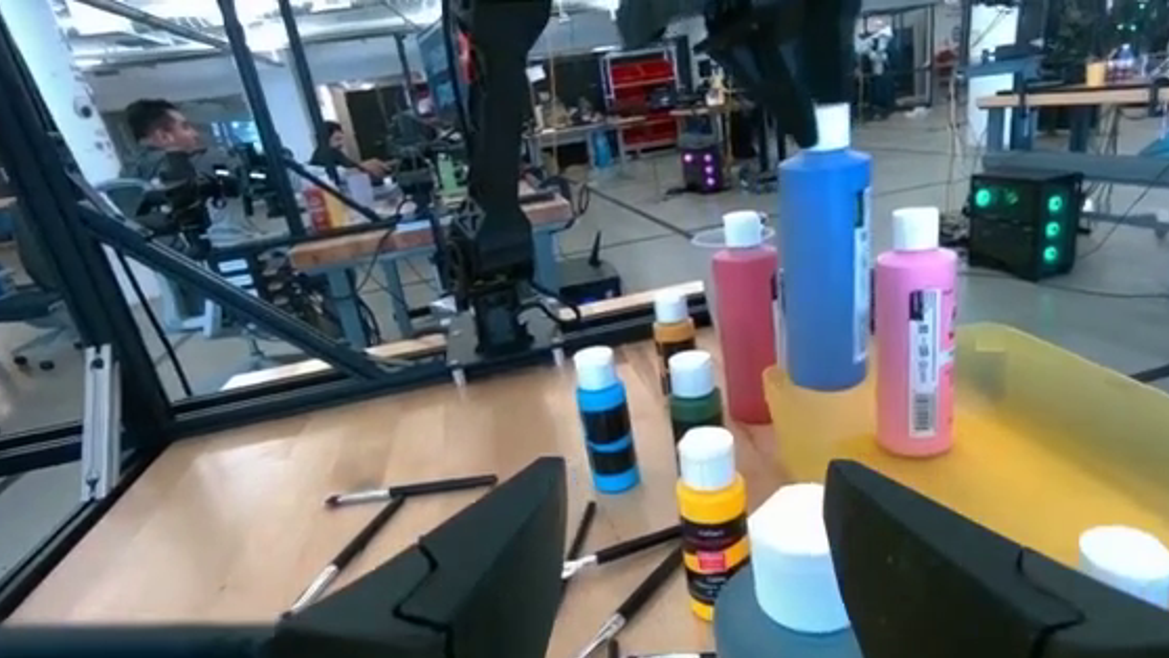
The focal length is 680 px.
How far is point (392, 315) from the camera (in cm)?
274.4
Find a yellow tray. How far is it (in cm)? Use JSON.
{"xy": [1084, 453], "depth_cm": 42.7}
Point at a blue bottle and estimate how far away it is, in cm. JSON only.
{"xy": [826, 170], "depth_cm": 36.1}
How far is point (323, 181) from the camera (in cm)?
196.1
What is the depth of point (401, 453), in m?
0.58
